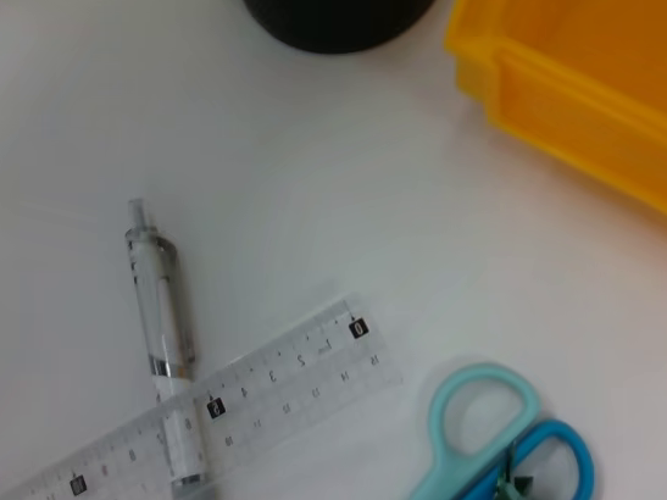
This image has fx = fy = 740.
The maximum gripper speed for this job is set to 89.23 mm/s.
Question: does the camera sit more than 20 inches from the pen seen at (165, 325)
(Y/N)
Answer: N

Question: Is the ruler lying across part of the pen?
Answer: Yes, the ruler lies across part of the pen.

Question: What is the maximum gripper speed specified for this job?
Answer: The maximum gripper speed is specified as 89.23 mm/s.

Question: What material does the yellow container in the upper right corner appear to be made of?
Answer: It appears to be plastic.

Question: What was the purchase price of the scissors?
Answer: The photo cannot show this.

